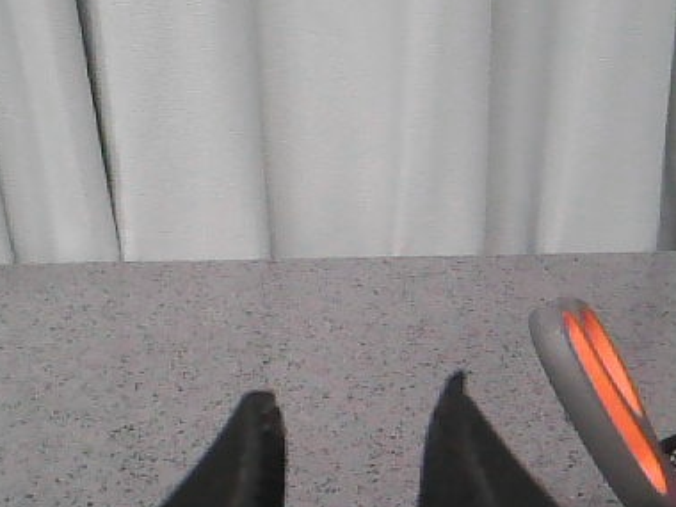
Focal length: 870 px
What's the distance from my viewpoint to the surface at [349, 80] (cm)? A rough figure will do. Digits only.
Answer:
61
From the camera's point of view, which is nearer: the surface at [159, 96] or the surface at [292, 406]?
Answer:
surface at [292, 406]
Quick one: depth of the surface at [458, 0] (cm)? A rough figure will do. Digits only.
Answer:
55
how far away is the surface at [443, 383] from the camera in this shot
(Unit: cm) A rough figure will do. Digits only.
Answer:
51
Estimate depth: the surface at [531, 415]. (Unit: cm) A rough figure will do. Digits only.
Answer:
49
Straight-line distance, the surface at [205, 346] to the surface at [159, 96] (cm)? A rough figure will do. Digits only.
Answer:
16
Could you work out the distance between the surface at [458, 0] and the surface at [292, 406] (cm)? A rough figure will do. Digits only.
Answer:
27
